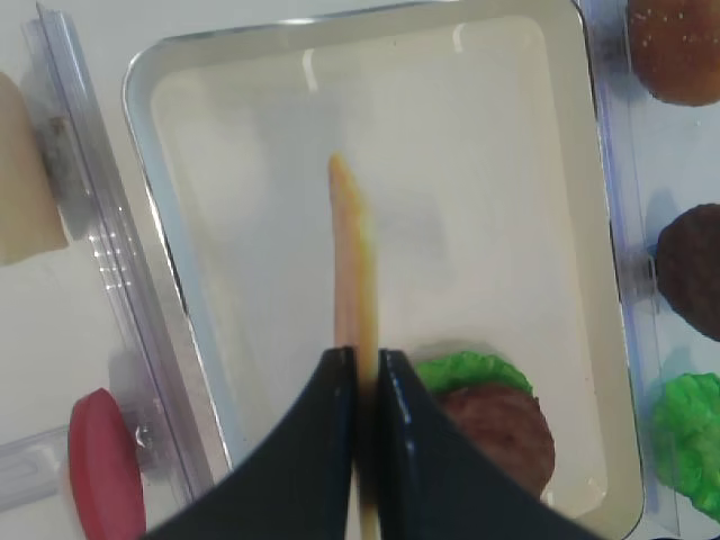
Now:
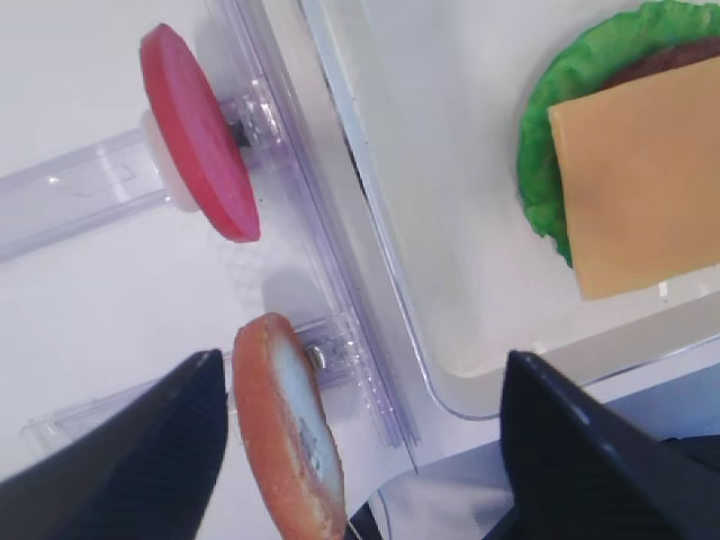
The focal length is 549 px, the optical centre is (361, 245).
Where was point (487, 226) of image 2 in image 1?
hidden
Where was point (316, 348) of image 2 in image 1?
out of view
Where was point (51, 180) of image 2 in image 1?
out of view
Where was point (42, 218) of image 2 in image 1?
out of view
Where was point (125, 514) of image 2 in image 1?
on the gripper
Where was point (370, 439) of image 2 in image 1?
out of view
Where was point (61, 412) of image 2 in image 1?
out of view
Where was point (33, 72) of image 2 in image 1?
out of view
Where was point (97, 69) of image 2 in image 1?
[12, 389]
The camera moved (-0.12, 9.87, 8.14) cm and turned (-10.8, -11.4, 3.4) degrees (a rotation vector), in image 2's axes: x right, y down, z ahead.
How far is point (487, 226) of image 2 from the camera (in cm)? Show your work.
Same point in image 1: hidden, so can't triangulate
Depth ≈ 27.3 cm
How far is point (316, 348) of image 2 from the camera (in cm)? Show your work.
Same point in image 1: out of view, so can't triangulate
Depth ≈ 28.0 cm
